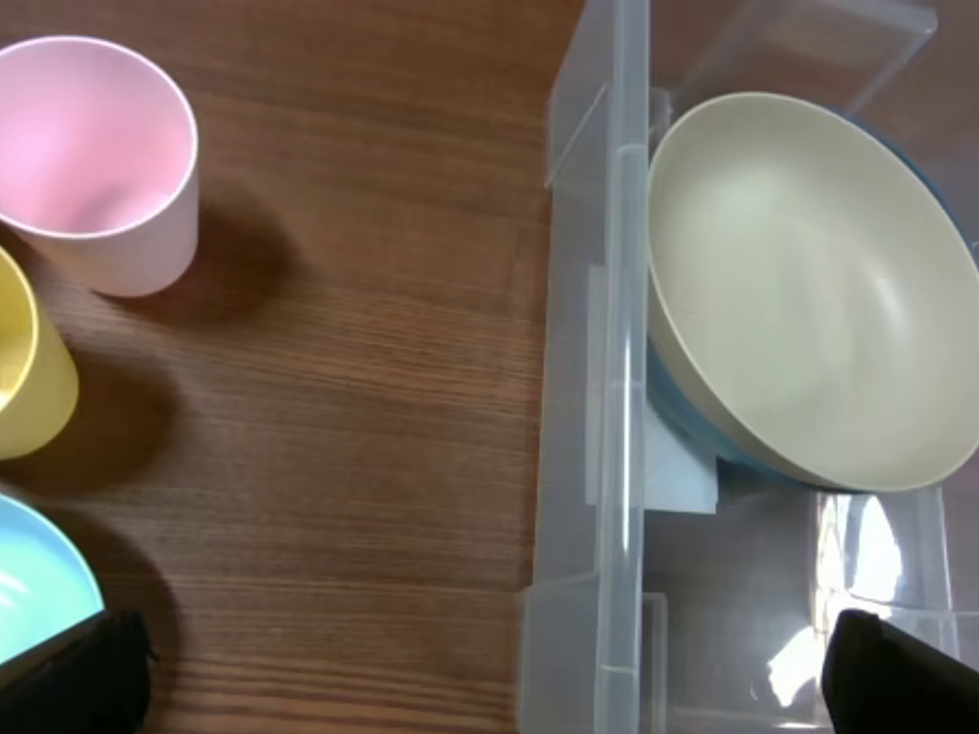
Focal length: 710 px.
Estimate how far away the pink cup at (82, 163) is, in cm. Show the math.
Actual span ≈ 7.6 cm
Edge pixels: (24, 239), (156, 68)
Apparent span = sqrt((156 - 24)^2 + (239 - 68)^2) = 216 px
Depth = focal length * actual span / apparent span = 710 * 7.6 / 216 = 25.0 cm
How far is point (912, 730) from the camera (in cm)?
7.7
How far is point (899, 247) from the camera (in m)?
0.373
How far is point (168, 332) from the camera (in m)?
0.309
